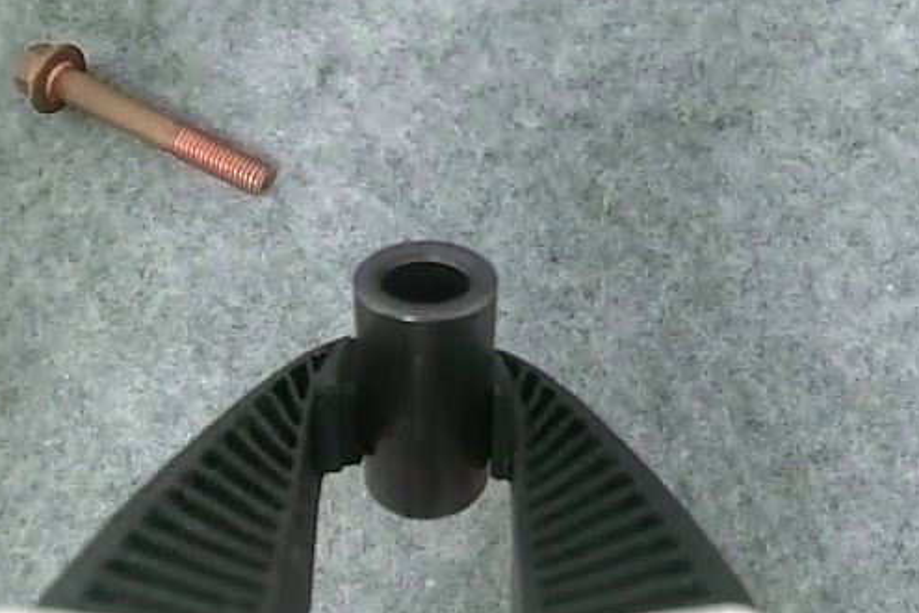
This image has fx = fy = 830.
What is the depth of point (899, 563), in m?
0.204
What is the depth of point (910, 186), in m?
0.220
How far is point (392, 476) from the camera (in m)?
0.124
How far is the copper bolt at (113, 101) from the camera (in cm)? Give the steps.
Physical size ≈ 7.1 cm
Endpoints: (18, 64), (265, 160)
Apparent size = √((265 − 18)² + (160 − 64)²) = 265 px
Distance = focal length × physical size ÷ apparent size = 830 × 7.1 ÷ 265 = 22.2 cm
